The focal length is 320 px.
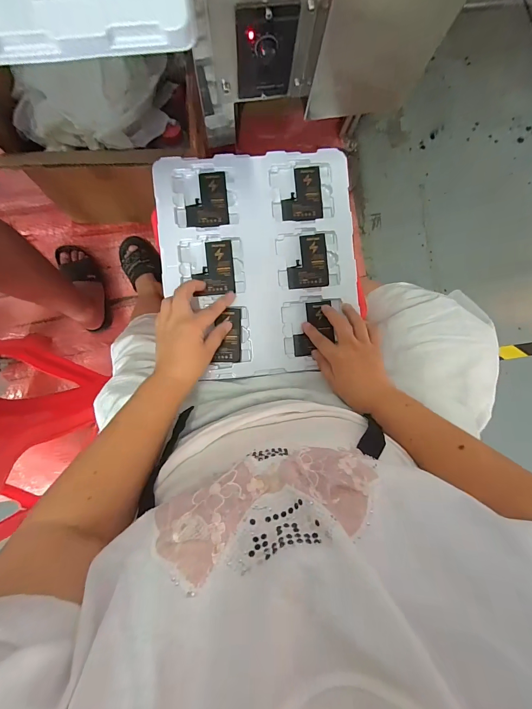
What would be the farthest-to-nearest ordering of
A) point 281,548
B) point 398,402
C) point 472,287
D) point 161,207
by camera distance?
point 472,287
point 161,207
point 398,402
point 281,548

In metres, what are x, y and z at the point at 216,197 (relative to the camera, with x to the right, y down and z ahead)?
(-0.072, -0.228, 0.456)

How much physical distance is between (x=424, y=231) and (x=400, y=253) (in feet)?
0.364

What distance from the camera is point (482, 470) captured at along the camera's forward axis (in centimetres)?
30.3

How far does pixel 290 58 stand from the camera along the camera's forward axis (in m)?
0.333

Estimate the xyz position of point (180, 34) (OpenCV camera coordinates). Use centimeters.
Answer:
(-5.6, -20.9, 20.5)

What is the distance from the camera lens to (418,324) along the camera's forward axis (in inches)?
19.41

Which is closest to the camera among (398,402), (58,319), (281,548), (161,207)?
(281,548)

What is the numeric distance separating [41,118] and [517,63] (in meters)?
1.340

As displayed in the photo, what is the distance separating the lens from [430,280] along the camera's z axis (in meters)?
1.001

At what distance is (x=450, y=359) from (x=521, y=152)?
3.513 ft

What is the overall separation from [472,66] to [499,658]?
56.65 inches

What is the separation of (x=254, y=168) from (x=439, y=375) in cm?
38.5

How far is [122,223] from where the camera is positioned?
843mm

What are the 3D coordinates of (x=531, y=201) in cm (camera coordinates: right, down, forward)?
(86.7, -50.1, 102.8)

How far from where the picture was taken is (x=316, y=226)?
0.464m

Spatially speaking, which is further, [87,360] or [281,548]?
[87,360]

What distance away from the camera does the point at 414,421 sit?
0.353 m

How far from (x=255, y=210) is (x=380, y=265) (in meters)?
0.655

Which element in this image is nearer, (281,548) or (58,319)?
(281,548)

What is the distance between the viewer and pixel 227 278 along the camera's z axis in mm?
458

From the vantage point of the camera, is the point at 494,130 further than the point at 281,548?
Yes

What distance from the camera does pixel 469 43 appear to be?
94.8 centimetres
